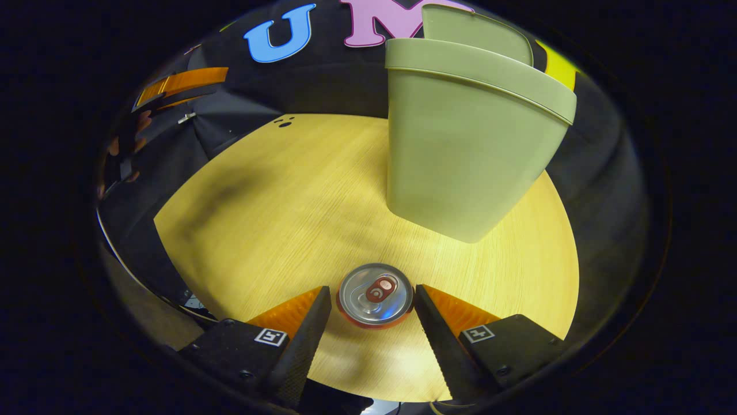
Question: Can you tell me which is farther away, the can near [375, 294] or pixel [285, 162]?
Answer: Pixel [285, 162]

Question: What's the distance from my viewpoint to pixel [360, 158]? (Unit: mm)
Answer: 404 millimeters

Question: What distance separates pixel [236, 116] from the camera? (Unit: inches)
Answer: 24.1 inches

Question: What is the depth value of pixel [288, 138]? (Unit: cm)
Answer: 51.1 centimeters

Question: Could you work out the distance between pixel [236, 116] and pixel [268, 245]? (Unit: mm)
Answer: 866 millimeters

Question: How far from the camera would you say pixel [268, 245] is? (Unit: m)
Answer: 0.263 meters

